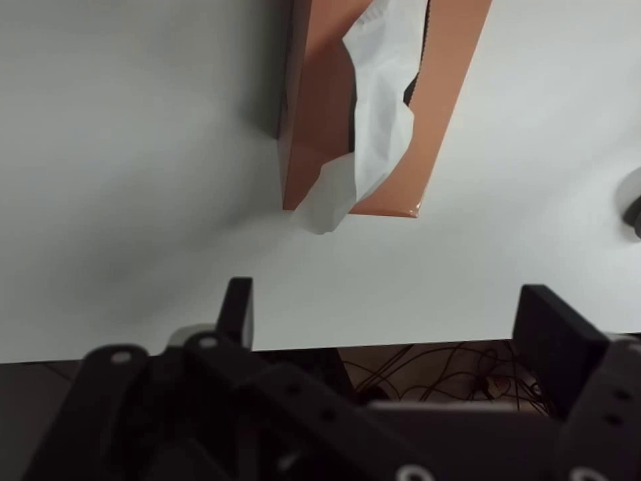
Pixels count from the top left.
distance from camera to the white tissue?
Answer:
~0.244 metres
